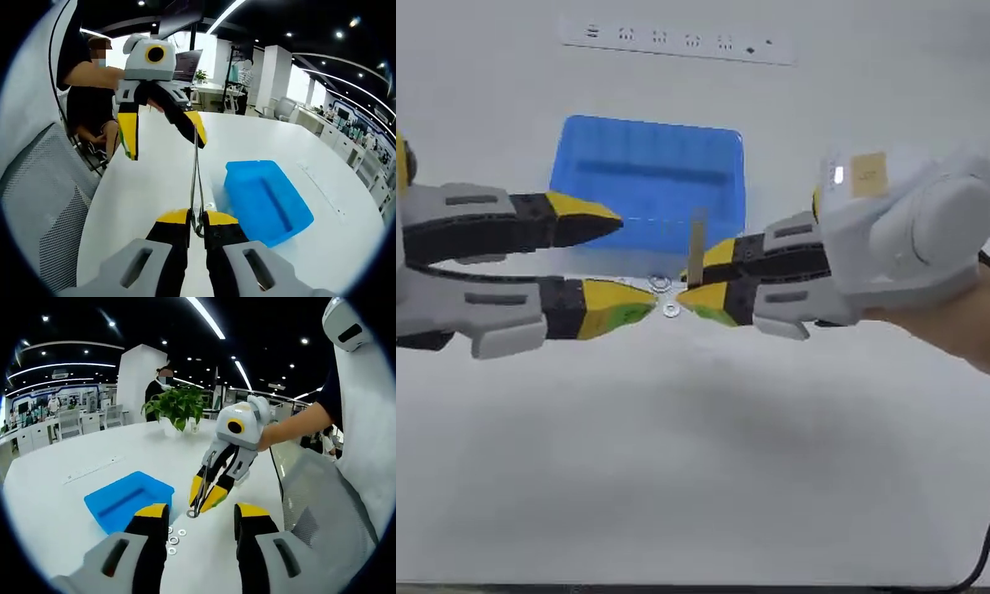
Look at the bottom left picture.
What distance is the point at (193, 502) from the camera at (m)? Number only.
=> 0.18
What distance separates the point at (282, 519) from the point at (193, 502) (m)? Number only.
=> 0.23
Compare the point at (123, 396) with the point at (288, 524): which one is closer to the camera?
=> point at (288, 524)
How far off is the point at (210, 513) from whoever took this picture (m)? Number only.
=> 0.26
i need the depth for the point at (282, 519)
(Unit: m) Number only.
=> 0.23
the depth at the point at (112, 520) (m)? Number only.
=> 0.19
